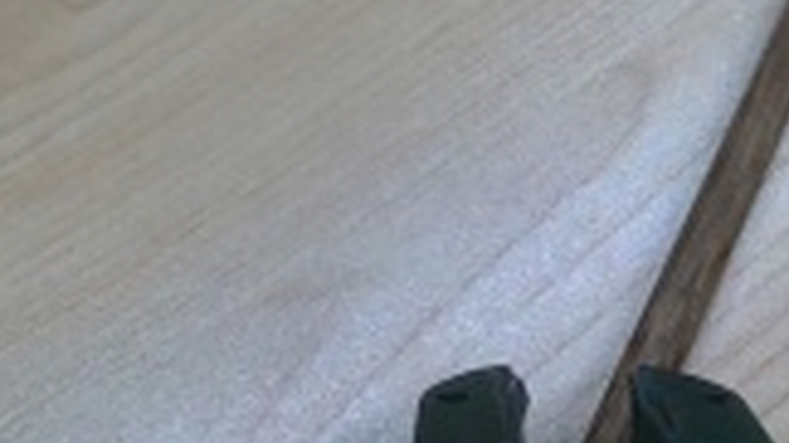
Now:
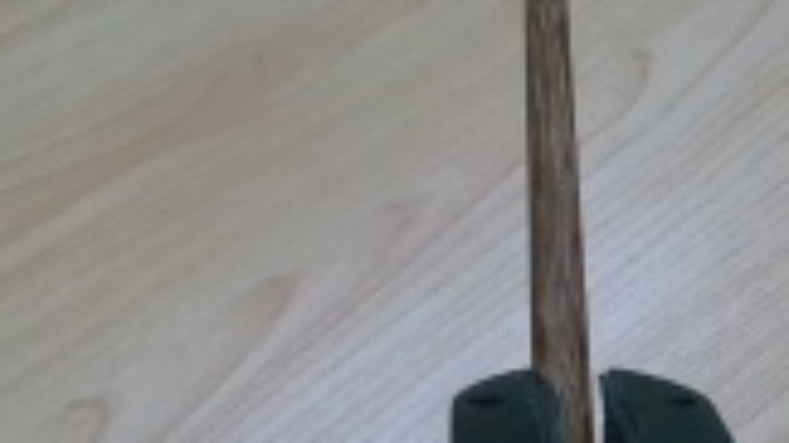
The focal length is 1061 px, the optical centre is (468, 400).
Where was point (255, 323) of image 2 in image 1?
out of view
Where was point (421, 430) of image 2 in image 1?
out of view
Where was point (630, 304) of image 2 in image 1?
out of view
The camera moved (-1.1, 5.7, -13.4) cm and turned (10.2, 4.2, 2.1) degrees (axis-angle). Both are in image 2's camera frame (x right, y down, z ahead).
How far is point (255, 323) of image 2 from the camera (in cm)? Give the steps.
Match in image 1: out of view, so can't triangulate
Estimated depth ≈ 23.5 cm
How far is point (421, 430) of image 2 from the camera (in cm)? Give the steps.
Match in image 1: out of view, so can't triangulate
Estimated depth ≈ 22.4 cm
